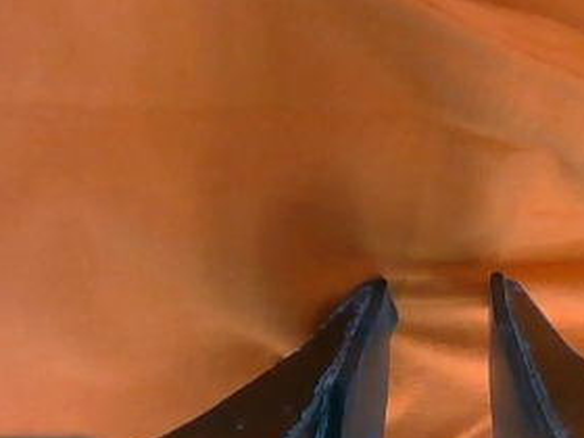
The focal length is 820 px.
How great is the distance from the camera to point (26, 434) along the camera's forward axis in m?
0.160

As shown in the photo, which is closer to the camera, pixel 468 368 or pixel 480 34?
pixel 480 34

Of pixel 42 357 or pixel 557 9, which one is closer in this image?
pixel 557 9

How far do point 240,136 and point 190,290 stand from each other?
1.14 inches

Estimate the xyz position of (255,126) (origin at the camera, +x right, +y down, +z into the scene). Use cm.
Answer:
(-0.5, -1.5, 13.4)

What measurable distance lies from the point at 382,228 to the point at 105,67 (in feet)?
0.169

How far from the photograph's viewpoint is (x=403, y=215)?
0.461 ft

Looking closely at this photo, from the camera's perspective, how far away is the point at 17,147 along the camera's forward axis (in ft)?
0.441

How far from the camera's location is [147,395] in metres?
0.157

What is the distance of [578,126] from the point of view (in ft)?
0.425

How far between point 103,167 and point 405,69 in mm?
50

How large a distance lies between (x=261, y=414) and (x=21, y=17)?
7.1 cm

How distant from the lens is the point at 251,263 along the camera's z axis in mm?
144

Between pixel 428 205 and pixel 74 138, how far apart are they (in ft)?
0.189

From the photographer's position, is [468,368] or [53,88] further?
[468,368]

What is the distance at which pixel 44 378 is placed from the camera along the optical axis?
15.4 centimetres

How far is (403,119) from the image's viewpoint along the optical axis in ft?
0.438

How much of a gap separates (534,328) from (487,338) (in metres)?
0.035

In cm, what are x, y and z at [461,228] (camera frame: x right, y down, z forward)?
(3.0, 0.2, 14.1)

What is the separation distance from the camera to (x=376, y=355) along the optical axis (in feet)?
0.434

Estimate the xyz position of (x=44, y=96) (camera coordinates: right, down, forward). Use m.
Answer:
(-0.036, -0.018, 0.131)
